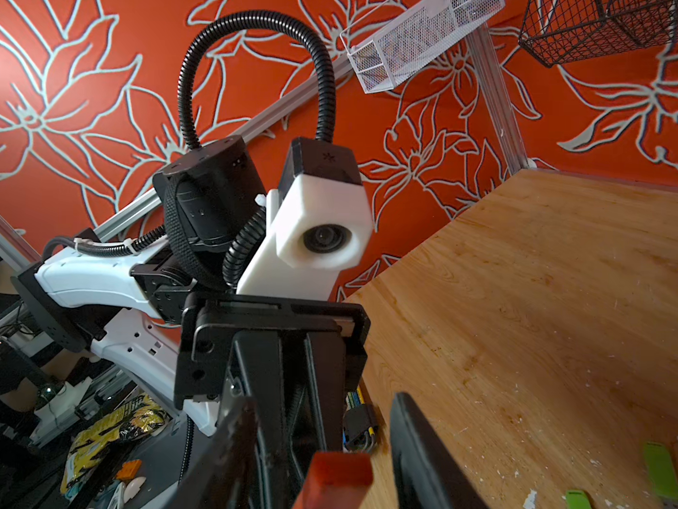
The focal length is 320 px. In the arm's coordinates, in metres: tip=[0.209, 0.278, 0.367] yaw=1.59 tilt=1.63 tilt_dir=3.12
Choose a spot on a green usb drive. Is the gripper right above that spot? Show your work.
Green usb drive: at (658, 457)
Spot straight below the gripper: below the picture
Gap right in the picture: about 0.160 m
Gap up in the picture: about 0.133 m
Picture right, in the arm's axes = (cos(yaw), sin(yaw)) = (cos(1.59), sin(1.59)) = (-0.019, 1.000)
Picture up, in the arm's axes = (-sin(yaw), cos(yaw)) = (-1.000, -0.019)
Move = gap right * picture right + gap up * picture up = 0.160 * (-0.019, 1.000) + 0.133 * (-1.000, -0.019) = (-0.136, 0.157) m
Goal = tip + move = (0.209, 0.278) + (-0.136, 0.157) = (0.073, 0.435) m
Length of the move = sqrt((-0.136)^2 + 0.157^2) = 0.208 m
Lined up (within 0.02 m)? 0.208 >= 0.02, so no
